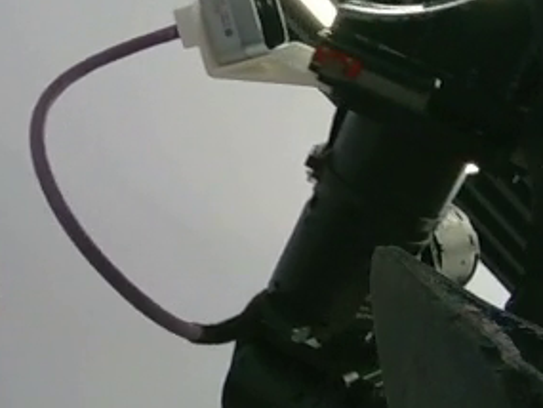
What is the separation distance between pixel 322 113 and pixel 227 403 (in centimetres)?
64.8

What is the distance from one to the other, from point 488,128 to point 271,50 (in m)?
0.09

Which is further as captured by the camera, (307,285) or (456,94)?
(307,285)

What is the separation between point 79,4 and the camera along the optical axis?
0.82 metres

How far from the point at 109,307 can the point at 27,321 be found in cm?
9.2

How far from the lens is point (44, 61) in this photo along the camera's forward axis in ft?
2.62

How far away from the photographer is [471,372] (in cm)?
10.0

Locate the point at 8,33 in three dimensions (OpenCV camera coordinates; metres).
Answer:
(-0.288, -0.187, 0.782)

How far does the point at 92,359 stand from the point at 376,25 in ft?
2.06

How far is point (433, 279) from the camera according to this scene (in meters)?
0.13

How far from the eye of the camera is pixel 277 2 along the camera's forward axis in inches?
12.21

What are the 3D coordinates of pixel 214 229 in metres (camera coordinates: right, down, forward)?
(-0.070, 0.030, 0.896)

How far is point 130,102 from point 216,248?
20.3 centimetres

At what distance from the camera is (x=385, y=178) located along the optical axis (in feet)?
1.02

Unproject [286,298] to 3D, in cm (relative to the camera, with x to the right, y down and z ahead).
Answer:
(0.6, 4.3, 34.6)

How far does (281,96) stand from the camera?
94.7 centimetres

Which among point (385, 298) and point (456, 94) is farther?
point (456, 94)

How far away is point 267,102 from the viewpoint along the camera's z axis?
93.7cm

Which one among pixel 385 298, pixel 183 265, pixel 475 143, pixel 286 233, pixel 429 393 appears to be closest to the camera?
pixel 429 393

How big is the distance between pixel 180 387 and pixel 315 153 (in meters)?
0.60

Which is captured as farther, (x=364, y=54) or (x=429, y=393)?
(x=364, y=54)

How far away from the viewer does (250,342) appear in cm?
36.6

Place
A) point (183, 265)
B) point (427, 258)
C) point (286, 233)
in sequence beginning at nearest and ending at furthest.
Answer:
1. point (427, 258)
2. point (183, 265)
3. point (286, 233)
